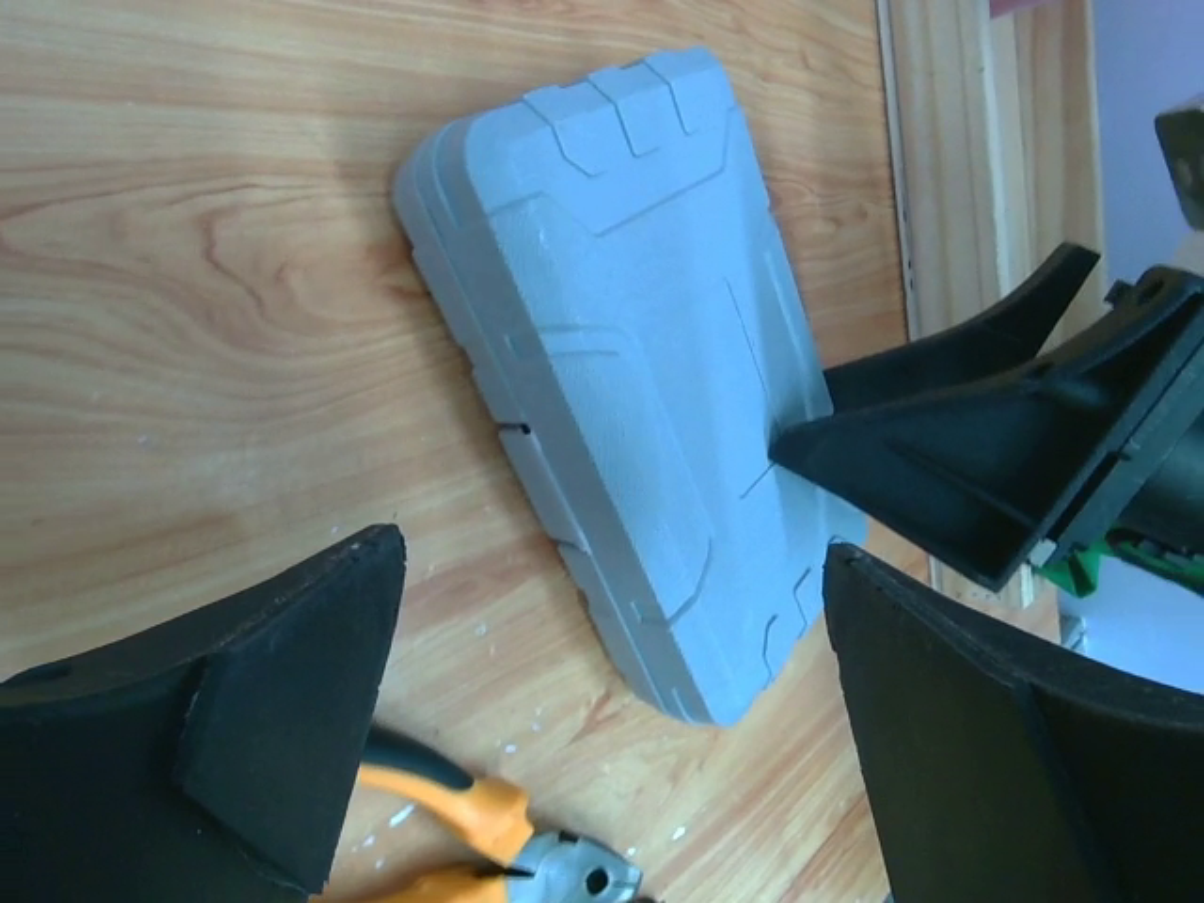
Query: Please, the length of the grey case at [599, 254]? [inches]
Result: about 8 inches
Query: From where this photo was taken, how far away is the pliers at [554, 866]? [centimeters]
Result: about 22 centimeters
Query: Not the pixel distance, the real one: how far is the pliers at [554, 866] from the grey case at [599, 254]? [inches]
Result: about 7 inches
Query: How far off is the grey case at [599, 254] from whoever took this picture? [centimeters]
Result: about 19 centimeters
